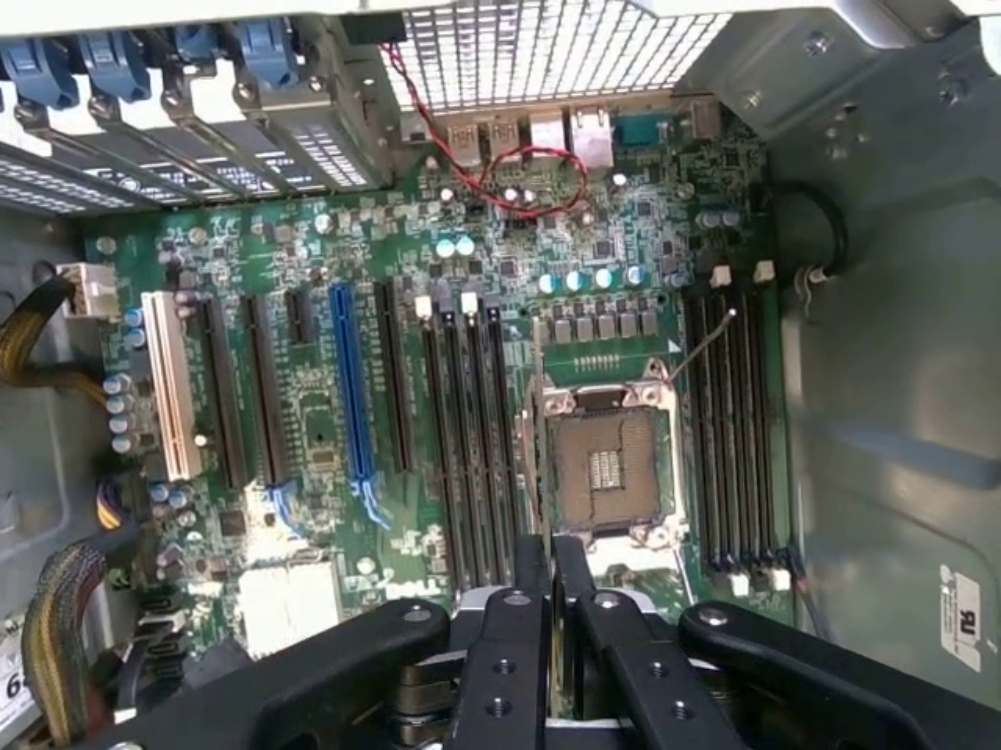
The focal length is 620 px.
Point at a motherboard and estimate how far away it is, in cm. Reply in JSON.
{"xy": [369, 386], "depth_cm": 29.6}
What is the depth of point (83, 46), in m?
0.16
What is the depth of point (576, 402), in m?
0.30
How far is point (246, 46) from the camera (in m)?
0.16
